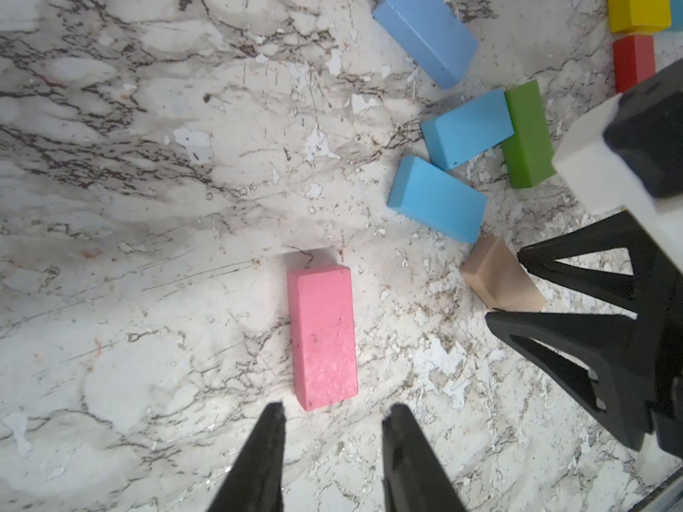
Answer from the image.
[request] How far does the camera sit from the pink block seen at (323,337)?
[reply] That's 172 mm.
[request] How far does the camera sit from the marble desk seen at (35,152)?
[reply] That's 139 mm.
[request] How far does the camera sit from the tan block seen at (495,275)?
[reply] That's 220 mm.
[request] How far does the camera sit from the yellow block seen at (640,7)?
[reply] That's 283 mm.
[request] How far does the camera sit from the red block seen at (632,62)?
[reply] That's 283 mm.
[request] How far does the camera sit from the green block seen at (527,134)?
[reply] That's 230 mm.
